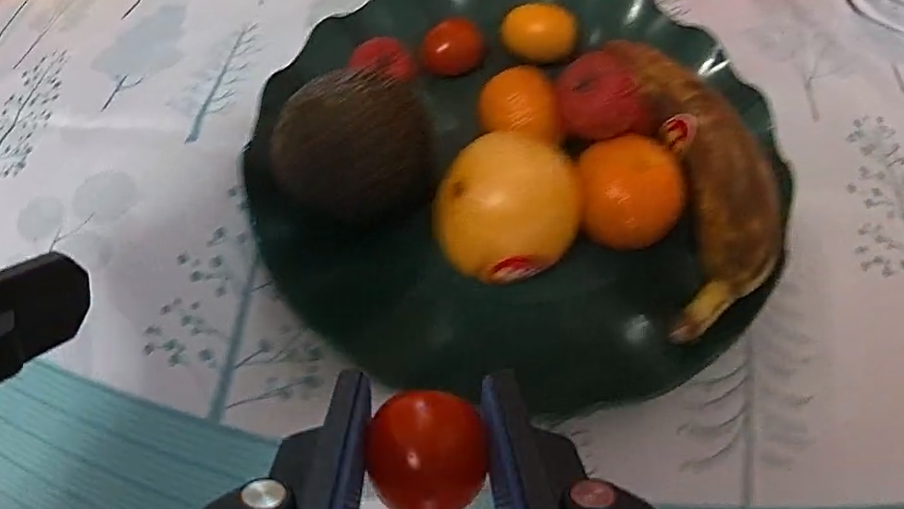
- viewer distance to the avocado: 19.5cm
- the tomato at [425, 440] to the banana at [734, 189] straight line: 15.4cm
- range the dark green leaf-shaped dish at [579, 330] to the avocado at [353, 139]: 10.8cm
